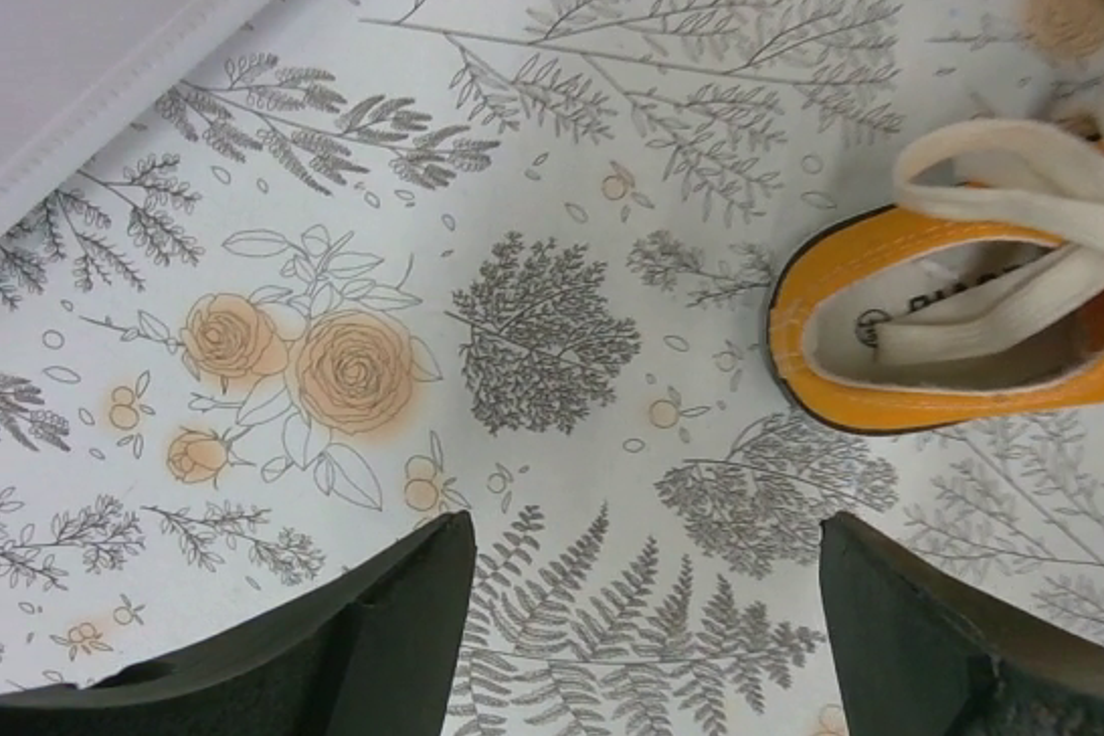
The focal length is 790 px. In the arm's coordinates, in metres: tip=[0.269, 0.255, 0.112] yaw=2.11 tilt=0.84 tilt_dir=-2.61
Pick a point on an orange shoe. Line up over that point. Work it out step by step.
Orange shoe: at (1078, 278)
Going straight down, the gripper lands at: (645, 481)
Gap right in the picture ≈ 0.104 m
Gap up in the picture ≈ 0.054 m
Picture right, in the arm's axes = (cos(yaw), sin(yaw)) = (cos(2.11), sin(2.11)) = (-0.513, 0.858)
Picture up, in the arm's axes = (-sin(yaw), cos(yaw)) = (-0.858, -0.513)
Move = gap right × picture right + gap up × picture up = 0.104 × (-0.513, 0.858) + 0.054 × (-0.858, -0.513) = (-0.100, 0.062) m
New position = tip + move = (0.269, 0.255) + (-0.100, 0.062) = (0.169, 0.317) m
Length of the move = √((-0.100)² + 0.062²) = 0.118 m
Lined up before moving (within 0.02 m)? 0.118 ≥ 0.02, so no
